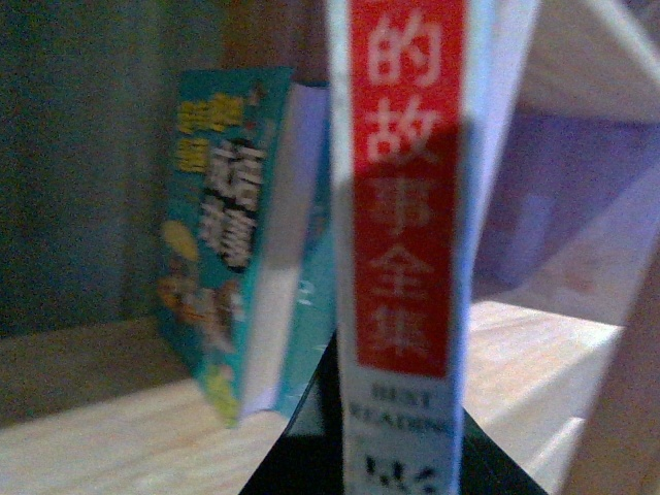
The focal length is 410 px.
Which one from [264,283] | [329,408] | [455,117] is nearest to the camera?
[455,117]

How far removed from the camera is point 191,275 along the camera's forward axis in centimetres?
31.6

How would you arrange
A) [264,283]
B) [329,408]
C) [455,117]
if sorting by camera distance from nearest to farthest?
[455,117] < [329,408] < [264,283]

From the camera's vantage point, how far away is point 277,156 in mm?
239

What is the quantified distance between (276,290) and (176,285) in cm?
11.7

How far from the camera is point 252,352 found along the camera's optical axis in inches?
10.51

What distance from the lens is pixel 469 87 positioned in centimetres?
4.9

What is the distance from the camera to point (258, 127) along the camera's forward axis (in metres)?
0.249

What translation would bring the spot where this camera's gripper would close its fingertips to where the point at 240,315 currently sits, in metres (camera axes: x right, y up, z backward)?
(-0.066, -0.019, -0.166)

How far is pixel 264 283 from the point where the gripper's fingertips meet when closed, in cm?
16.4

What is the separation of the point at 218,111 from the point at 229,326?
14.7cm

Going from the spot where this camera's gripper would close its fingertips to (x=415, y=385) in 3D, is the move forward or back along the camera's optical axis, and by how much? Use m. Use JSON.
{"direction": "back", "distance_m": 0.045}

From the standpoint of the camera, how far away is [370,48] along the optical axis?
50 mm

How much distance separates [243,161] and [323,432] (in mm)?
220

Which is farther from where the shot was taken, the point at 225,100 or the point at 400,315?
the point at 225,100

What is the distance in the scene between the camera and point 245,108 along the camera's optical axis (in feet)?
0.849

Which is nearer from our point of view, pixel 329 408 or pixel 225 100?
pixel 329 408

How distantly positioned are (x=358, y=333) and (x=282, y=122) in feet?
0.652

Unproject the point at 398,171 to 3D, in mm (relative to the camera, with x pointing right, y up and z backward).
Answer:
(9, 10, -53)

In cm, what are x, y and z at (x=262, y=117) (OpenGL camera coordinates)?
(-4.0, 8.2, -24.6)

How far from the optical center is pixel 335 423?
67 mm

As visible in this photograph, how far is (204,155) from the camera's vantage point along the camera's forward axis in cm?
29.7

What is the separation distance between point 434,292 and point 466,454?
0.027m

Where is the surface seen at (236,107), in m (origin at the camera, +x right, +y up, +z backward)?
(-0.060, 0.094, -0.266)

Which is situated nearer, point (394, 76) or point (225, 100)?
point (394, 76)
